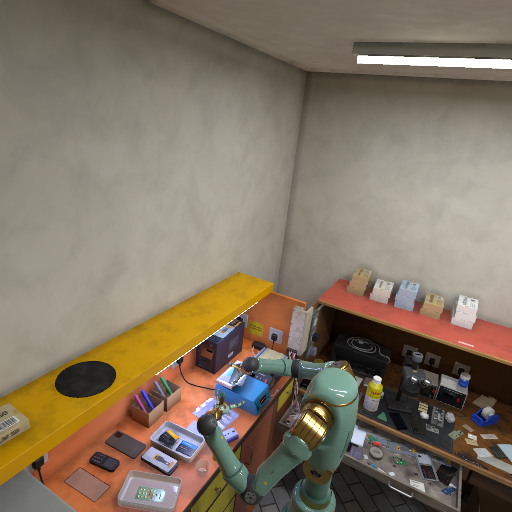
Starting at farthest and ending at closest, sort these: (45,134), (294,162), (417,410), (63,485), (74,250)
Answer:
(294,162)
(417,410)
(63,485)
(74,250)
(45,134)

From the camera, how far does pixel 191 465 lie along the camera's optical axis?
1425 millimetres

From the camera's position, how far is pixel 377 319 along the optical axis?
2056 millimetres

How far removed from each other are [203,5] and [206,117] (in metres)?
0.47

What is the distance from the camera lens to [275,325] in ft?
7.07

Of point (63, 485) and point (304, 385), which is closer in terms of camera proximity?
point (63, 485)

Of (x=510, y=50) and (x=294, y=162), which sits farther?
(x=294, y=162)

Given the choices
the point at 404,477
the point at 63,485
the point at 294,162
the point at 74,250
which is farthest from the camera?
the point at 294,162

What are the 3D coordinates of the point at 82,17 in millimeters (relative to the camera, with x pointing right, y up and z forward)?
(-472, 648, 1035)

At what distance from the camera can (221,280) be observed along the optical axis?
6.789 ft

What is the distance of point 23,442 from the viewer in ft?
3.19

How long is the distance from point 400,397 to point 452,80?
1715 millimetres

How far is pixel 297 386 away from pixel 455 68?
5.591ft

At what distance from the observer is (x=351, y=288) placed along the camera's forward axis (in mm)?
2335

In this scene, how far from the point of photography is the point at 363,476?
252.5 cm

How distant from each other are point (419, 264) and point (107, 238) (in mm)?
1790

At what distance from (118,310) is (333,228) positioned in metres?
1.52

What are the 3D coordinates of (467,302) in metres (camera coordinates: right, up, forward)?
(1.167, -0.257, 2.101)

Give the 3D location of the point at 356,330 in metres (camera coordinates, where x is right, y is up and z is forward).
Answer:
(0.679, -0.503, 2.571)

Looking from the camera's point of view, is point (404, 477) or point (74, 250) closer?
point (74, 250)

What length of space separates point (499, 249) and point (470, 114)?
73.5 cm

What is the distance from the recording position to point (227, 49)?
5.283 feet

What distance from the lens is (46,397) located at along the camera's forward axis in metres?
1.13
